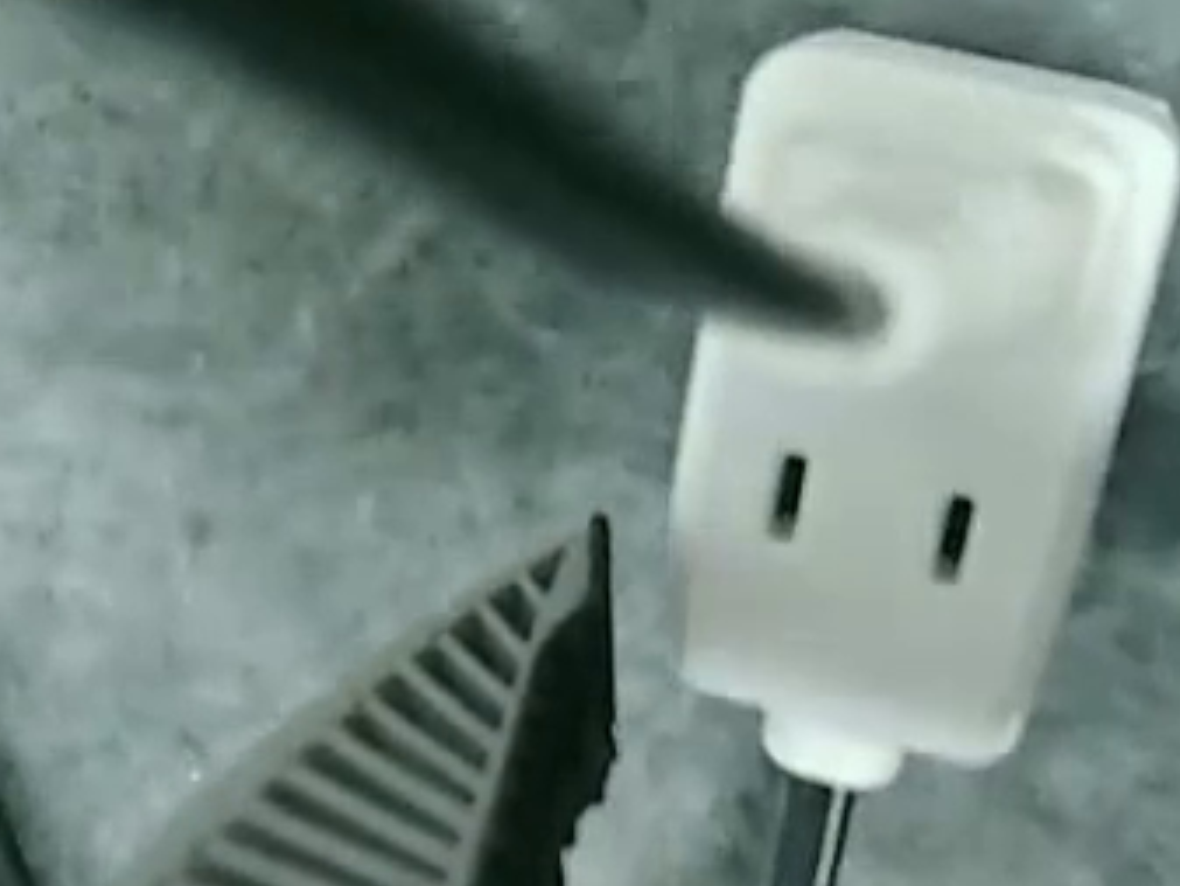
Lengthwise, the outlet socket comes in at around 54 mm.
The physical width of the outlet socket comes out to 29 mm.
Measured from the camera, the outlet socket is 107 mm away.
